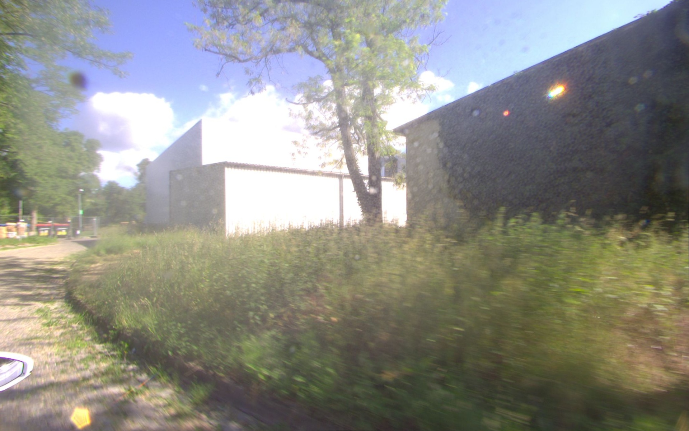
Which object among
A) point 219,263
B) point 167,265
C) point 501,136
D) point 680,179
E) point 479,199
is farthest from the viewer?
point 479,199

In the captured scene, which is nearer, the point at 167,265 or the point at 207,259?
the point at 207,259

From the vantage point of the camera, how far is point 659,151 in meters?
7.18

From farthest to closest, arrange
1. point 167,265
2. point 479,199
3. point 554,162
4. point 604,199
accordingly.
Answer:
point 479,199, point 554,162, point 604,199, point 167,265

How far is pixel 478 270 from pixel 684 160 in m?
6.75

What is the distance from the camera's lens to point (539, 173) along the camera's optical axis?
29.2 ft

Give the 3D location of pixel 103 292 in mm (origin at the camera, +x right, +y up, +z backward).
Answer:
(-4458, -1242, -6513)

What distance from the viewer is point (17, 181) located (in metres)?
35.6

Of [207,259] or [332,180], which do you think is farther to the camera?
[332,180]

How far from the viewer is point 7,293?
7.71 meters

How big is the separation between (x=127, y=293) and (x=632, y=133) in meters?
10.4

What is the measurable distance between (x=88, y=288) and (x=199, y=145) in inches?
1758

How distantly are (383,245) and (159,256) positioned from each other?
4.54 m

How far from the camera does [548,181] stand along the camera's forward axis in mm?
8709

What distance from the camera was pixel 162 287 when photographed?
543 centimetres

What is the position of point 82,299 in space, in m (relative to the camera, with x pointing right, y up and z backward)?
(-5.08, -1.44, -6.83)

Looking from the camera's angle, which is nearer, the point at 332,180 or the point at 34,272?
the point at 34,272

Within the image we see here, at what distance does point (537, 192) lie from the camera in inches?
345

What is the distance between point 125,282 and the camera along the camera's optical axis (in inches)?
256

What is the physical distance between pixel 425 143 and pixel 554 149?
425 centimetres

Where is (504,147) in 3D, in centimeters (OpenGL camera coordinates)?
(452, 203, -998)

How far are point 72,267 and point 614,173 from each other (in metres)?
16.5

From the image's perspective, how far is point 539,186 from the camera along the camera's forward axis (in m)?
8.91
